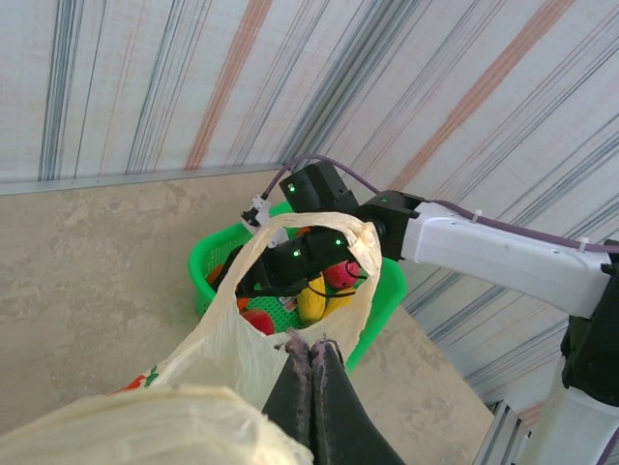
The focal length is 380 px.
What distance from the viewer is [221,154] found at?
32.42 inches

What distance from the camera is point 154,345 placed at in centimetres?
48.5

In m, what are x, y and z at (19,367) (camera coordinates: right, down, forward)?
(-0.304, 0.146, 0.396)

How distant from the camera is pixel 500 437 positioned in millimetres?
695

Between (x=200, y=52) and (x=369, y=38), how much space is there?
0.383 metres

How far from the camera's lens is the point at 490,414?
726mm

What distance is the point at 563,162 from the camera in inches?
25.33

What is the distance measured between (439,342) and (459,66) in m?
0.579

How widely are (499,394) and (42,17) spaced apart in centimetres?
98.3

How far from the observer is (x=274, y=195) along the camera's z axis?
0.860 metres

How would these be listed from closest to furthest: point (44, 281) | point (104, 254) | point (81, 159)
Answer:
point (44, 281)
point (104, 254)
point (81, 159)

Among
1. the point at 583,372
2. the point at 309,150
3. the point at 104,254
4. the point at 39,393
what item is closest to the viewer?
the point at 583,372

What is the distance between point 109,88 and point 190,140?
19.8cm

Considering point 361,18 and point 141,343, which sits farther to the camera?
point 361,18

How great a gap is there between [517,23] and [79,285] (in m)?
0.807

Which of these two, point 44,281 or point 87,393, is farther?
point 44,281

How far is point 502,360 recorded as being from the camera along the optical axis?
762 mm

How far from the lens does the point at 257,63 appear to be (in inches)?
27.21

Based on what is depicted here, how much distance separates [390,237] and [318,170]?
117 millimetres

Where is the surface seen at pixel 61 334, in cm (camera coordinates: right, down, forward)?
(-28.6, 12.2, 43.7)

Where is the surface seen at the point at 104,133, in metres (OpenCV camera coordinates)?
(-0.321, -0.155, 0.598)

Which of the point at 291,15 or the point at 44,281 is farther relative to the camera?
the point at 291,15

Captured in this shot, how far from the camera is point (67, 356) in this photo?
1.393 feet
